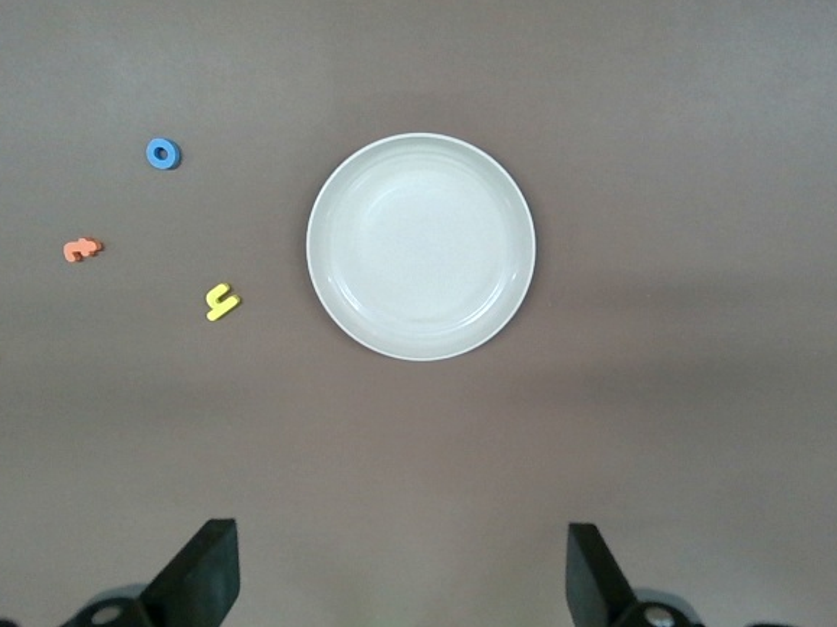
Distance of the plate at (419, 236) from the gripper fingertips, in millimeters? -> About 368 mm from the plate at (419, 236).
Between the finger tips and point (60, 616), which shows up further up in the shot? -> In the shot, the finger tips appear further up.
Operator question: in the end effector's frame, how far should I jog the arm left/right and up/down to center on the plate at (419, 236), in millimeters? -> Go 8 mm to the left and 105 mm up.
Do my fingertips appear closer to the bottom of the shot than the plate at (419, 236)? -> Yes.
